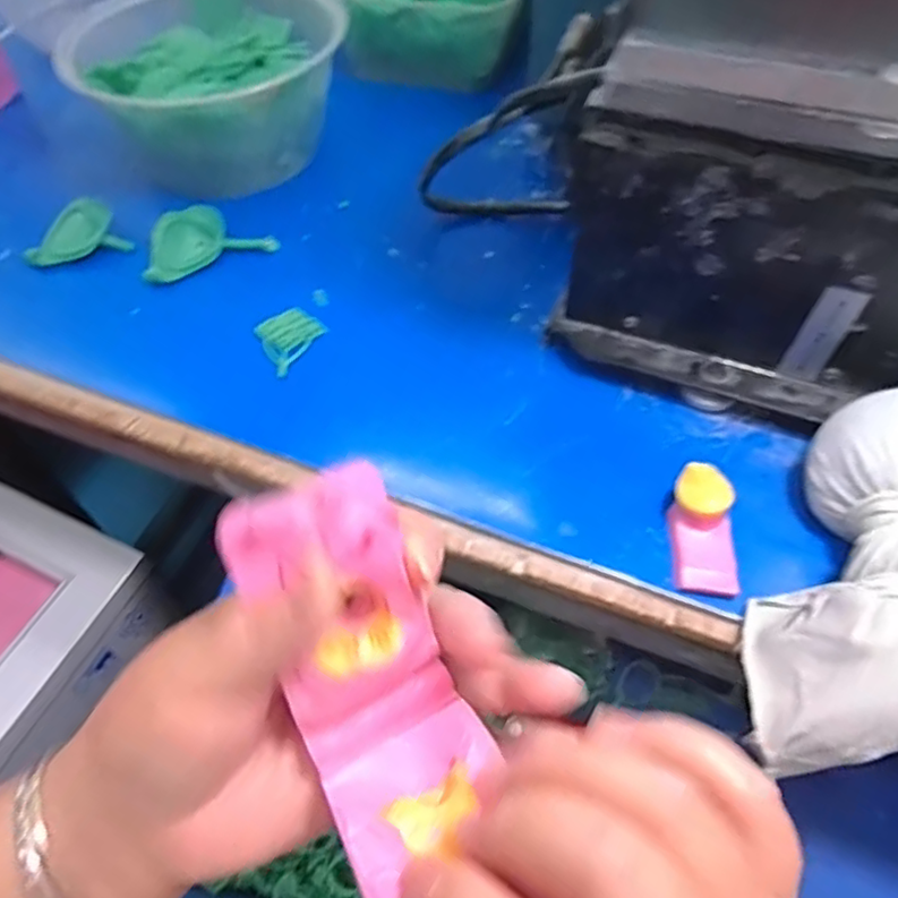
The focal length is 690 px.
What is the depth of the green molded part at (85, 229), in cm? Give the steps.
Edges: (26, 262), (131, 242)
Real span ≈ 6.3 cm
Span in the image = √((131 − 26)² + (262 − 242)²) = 107 px
Depth = focal length × real span / span in the image = 690 × 6.3 / 107 = 40.6 cm
